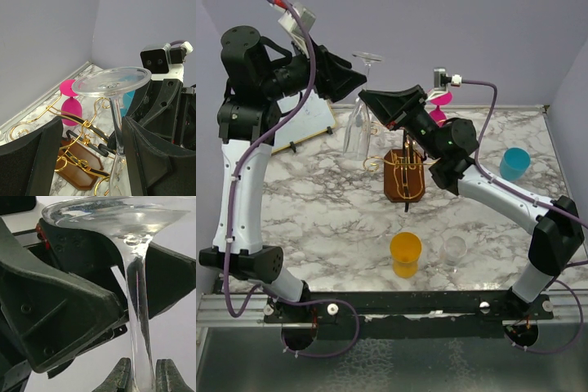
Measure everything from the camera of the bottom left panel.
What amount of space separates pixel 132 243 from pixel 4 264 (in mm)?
82

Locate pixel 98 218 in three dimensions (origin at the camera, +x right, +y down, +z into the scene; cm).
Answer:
(0.0, -3.1, 13.2)

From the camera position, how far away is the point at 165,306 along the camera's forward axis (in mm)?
196

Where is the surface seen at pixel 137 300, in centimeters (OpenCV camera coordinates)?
(1.7, 0.3, 13.4)

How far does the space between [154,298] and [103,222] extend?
83 millimetres

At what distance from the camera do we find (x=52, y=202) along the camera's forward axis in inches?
27.03

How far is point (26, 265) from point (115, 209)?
0.074 meters

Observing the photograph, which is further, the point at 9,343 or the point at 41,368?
the point at 9,343

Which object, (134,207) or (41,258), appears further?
(41,258)

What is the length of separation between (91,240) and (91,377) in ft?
1.455

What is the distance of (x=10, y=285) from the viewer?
19.7 centimetres

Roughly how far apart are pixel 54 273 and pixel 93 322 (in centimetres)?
3.6

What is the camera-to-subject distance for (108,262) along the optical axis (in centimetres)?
24.4

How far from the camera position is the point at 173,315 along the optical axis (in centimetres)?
61.9

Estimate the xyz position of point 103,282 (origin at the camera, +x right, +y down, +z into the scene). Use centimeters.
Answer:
(0.5, -0.9, 24.8)

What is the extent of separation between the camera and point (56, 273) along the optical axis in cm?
17.0

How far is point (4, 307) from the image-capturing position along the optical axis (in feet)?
0.645

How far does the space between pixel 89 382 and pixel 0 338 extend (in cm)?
37.3

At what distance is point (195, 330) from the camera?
24.06 inches

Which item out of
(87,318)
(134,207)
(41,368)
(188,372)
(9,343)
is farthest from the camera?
(188,372)

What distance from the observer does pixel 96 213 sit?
0.130 m

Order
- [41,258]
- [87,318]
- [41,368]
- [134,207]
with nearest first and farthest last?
[134,207] < [87,318] < [41,368] < [41,258]

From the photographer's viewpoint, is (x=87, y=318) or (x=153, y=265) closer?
(x=87, y=318)
